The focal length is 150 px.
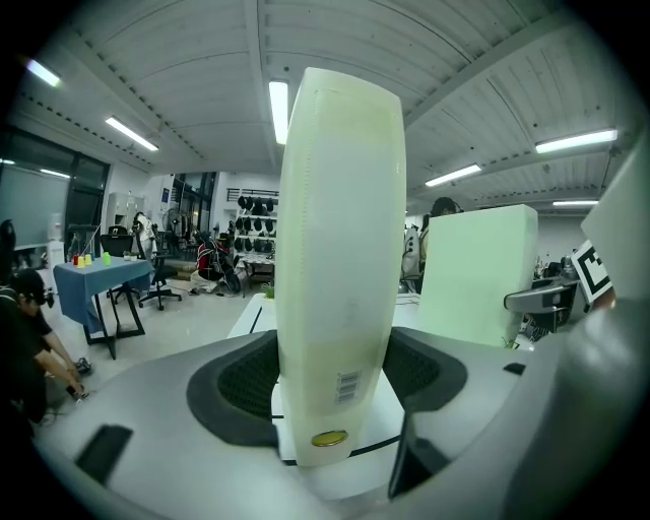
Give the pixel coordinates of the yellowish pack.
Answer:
(341, 274)

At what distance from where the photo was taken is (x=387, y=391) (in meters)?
0.193

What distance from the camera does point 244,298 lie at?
2.325 m

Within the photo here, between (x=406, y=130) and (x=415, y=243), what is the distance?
1.792 metres

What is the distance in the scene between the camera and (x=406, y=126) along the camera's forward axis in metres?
1.591

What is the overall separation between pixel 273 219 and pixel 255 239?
0.534 metres

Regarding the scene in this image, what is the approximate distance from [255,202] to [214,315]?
2174mm

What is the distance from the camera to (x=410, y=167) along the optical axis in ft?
9.487

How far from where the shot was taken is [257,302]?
0.485 meters

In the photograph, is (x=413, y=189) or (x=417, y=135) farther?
(x=413, y=189)

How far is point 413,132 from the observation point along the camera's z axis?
1832 mm

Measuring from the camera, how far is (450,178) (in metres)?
2.254

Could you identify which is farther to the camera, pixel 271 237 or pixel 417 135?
pixel 271 237

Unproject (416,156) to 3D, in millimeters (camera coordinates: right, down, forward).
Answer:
(1780, -1974, 2463)

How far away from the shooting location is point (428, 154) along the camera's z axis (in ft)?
7.532

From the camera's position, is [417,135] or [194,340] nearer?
[194,340]

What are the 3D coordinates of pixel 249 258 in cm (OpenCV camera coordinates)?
(-126.0, 3.4, 233.1)

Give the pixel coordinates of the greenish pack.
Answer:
[478,274]

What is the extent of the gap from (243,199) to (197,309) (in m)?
2.139
